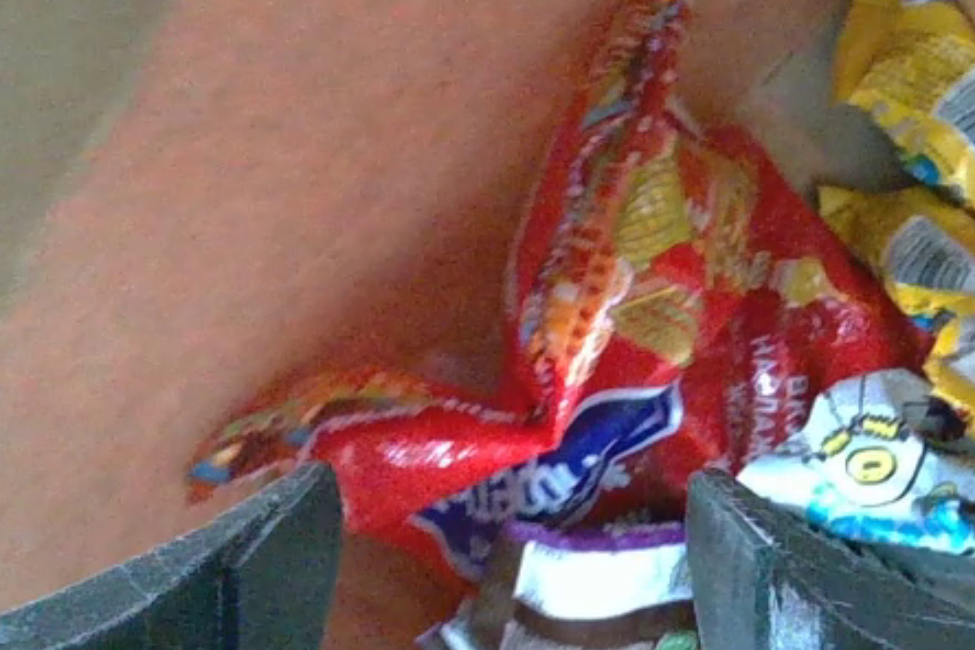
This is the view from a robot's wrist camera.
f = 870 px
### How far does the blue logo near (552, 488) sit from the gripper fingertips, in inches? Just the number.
3.9

